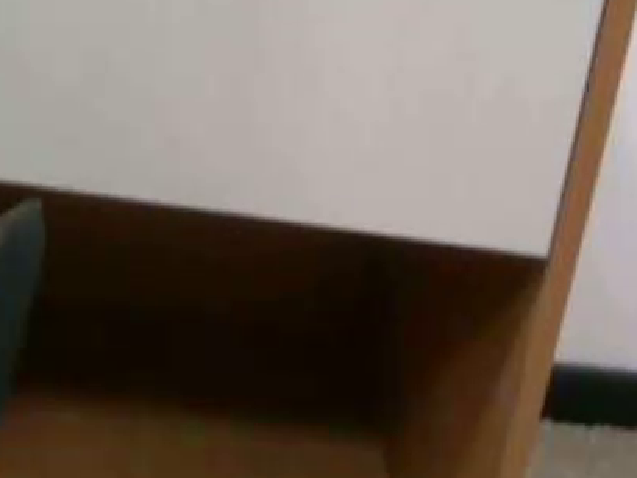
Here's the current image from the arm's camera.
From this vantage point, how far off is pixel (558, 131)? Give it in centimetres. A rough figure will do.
29 centimetres.

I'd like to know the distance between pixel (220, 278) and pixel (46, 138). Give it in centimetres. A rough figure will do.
34 centimetres.

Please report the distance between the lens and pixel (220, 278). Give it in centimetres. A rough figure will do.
60 centimetres.

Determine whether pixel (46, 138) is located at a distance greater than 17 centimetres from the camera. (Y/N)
Y.

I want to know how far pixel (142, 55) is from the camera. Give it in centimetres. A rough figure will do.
26 centimetres.

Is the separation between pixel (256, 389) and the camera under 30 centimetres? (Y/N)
N.

